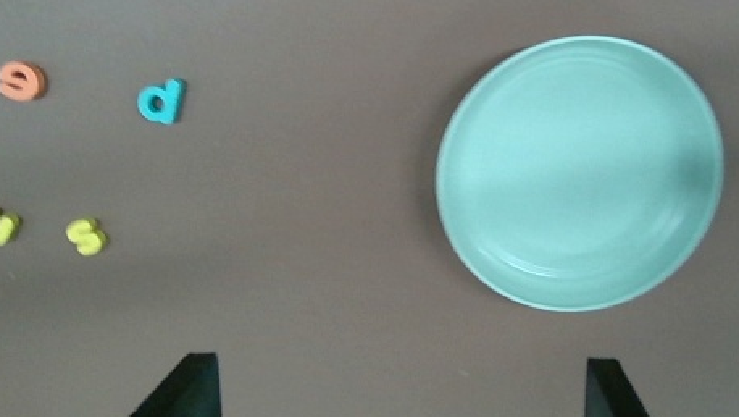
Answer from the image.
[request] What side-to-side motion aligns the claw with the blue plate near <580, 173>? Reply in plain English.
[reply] Roughly 10.7 cm to the right.
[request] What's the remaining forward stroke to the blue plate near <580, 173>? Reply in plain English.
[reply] That'd be 28.6 cm.
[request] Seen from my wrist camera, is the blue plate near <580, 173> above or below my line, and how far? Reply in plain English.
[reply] That's 0.6 cm up, gripper frame.
